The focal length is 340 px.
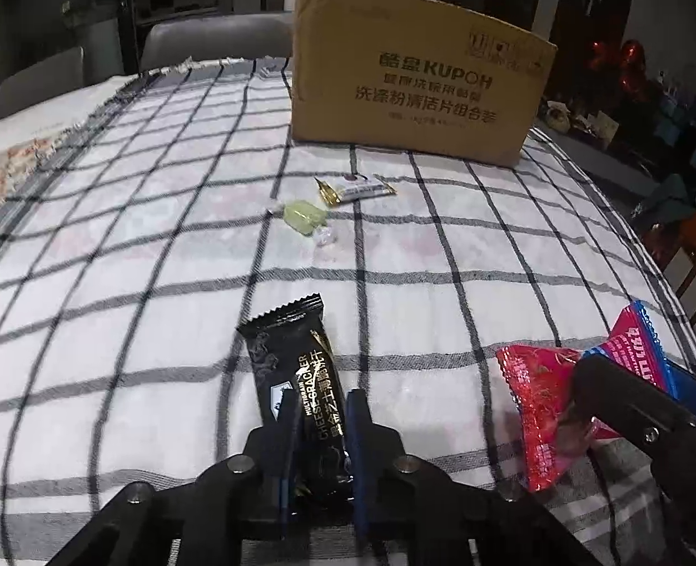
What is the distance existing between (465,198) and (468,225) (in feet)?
0.121

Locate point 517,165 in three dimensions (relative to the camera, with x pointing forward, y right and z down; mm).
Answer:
(341, 194, -137)

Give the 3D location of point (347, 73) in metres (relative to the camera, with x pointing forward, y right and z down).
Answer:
(0.244, 0.003, -0.173)

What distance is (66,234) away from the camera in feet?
0.625

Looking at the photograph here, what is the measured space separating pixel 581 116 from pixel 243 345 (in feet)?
9.180

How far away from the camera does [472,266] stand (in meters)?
0.210

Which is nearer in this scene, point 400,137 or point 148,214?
point 148,214

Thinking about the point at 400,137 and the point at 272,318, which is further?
the point at 400,137

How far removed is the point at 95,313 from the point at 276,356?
11.3 cm

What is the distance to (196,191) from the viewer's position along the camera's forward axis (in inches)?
9.10

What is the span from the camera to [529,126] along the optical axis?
0.284 m

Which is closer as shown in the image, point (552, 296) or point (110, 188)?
point (552, 296)

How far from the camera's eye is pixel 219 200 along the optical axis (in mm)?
225

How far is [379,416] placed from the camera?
13.8cm

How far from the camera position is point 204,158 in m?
0.266

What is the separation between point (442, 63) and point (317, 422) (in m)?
0.281

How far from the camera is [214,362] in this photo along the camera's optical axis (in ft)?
0.475

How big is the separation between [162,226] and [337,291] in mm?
127

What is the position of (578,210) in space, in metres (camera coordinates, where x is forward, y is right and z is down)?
(0.300, 0.247, -0.082)

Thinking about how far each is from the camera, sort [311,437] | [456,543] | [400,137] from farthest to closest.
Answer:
[400,137] > [311,437] > [456,543]

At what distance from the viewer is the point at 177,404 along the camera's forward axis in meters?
0.128

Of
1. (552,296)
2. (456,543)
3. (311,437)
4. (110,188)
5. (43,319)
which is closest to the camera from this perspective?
(456,543)

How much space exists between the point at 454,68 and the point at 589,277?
20.4 centimetres
